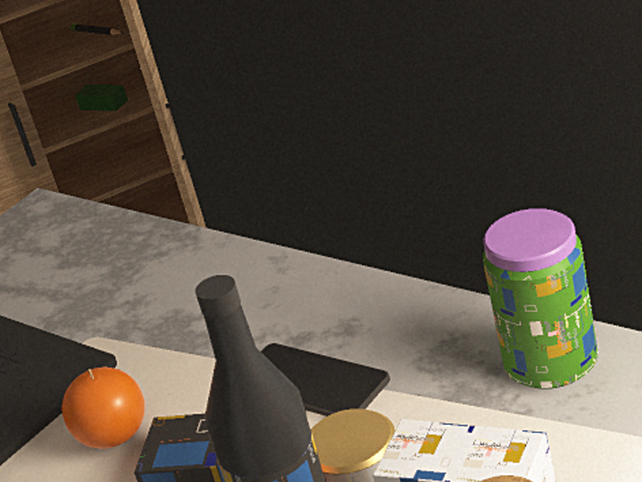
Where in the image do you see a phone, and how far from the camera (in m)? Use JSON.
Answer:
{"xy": [327, 379], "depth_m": 1.505}

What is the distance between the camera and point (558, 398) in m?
1.421

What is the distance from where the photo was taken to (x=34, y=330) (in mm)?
1683

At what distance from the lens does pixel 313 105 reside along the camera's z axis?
1977 mm

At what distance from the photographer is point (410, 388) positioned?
4.854 feet

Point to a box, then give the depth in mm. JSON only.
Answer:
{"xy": [178, 456], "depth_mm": 1427}

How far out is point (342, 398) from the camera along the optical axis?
1476 millimetres

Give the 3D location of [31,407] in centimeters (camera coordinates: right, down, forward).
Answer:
(-28.9, 16.6, 156.5)

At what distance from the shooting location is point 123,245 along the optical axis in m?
1.815

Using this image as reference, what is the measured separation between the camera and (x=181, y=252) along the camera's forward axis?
1775 millimetres

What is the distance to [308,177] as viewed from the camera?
6.769 feet
